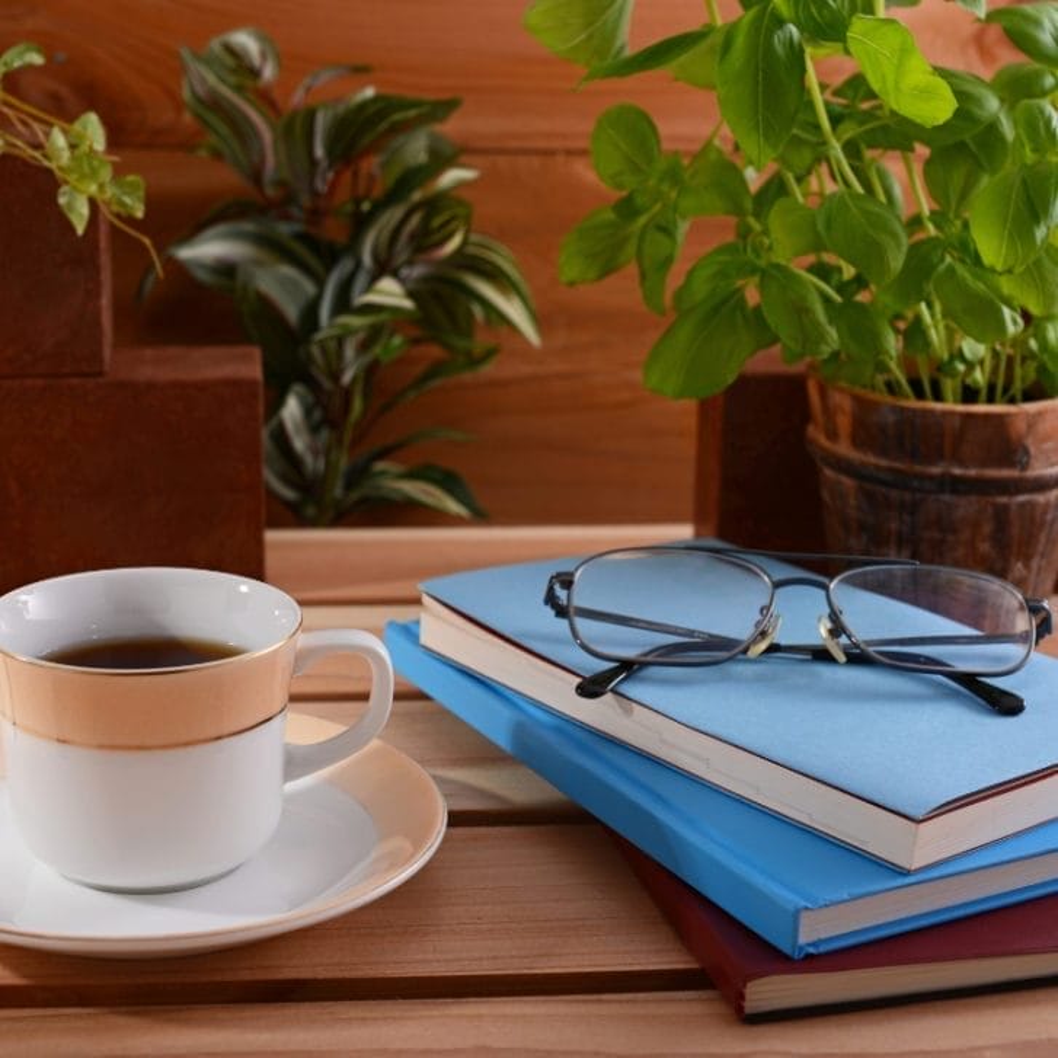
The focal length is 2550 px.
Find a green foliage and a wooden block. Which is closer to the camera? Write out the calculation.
Green foliage: at (347, 269), depth ≈ 123.8 cm
Wooden block: at (758, 462), depth ≈ 89.7 cm
Compare the depths: 89.7 < 123.8
Closer: wooden block
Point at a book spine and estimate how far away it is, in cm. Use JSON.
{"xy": [601, 789], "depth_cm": 66.1}
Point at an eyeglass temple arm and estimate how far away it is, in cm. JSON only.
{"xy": [959, 678], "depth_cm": 68.0}
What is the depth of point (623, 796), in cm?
65.1
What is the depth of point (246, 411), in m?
0.852
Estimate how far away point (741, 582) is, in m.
0.746
